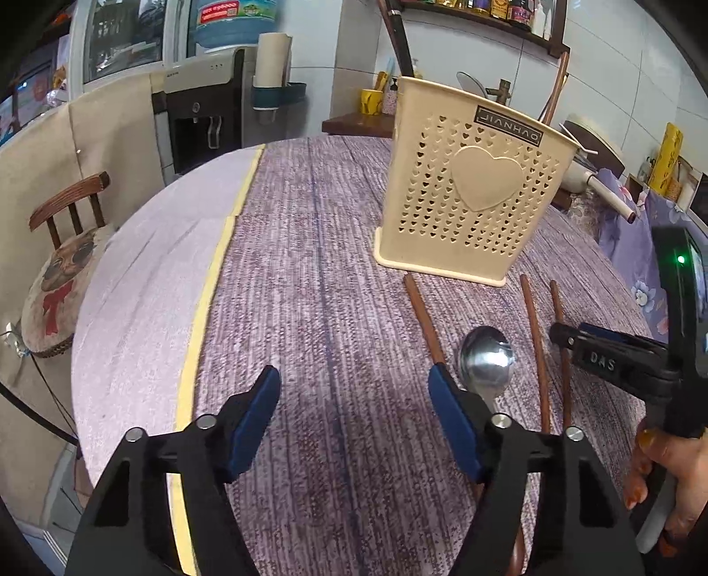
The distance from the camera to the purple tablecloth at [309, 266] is 22 cm.
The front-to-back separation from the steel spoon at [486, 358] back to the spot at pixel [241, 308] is 3 cm.
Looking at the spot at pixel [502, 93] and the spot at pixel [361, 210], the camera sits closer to the spot at pixel [361, 210].
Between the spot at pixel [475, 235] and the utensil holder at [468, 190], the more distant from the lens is the spot at pixel [475, 235].
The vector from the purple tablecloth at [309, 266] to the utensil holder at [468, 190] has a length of 14 cm.
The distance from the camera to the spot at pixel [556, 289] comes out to 24 cm.
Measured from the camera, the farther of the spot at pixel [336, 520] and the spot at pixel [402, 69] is the spot at pixel [402, 69].
